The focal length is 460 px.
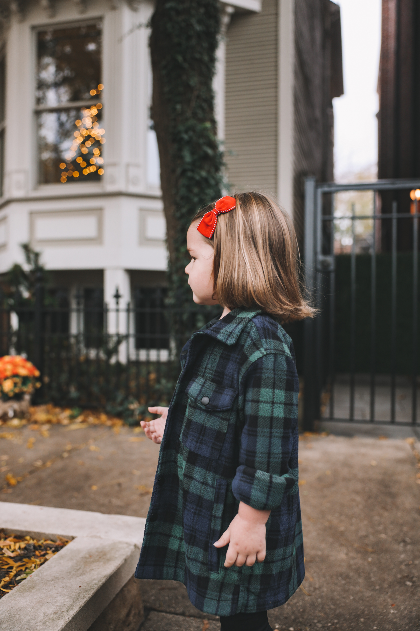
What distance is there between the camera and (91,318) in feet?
21.8

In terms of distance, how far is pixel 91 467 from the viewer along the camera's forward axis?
11.6 feet

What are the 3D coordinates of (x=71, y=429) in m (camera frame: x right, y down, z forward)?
(-1.40, 1.14, 4.66)

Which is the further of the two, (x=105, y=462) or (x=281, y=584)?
(x=105, y=462)

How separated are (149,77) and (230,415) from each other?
6.86 m

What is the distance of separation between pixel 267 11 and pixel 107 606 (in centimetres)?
862

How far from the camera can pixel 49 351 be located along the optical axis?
5.32 metres

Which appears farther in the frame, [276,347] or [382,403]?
[382,403]

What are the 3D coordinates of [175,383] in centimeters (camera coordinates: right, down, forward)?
(-36, 72, 489)

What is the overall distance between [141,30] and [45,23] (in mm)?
1560

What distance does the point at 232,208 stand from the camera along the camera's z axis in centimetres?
137

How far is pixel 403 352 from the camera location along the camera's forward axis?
7910 millimetres

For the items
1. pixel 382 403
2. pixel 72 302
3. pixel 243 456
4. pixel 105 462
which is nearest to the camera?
pixel 243 456

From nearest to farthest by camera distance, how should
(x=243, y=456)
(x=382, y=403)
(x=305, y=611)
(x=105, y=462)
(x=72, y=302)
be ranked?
(x=243, y=456)
(x=305, y=611)
(x=105, y=462)
(x=382, y=403)
(x=72, y=302)

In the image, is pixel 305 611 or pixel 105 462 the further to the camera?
pixel 105 462

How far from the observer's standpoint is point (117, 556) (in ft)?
5.69

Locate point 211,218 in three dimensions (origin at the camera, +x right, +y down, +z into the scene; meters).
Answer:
(0.00, -0.29, 1.37)

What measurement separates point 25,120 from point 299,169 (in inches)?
185

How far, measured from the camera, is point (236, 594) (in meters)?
1.25

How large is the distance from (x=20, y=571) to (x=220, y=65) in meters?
7.96

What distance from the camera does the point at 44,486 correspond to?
318 centimetres

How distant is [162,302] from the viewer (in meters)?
7.48

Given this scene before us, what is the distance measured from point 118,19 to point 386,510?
23.5ft
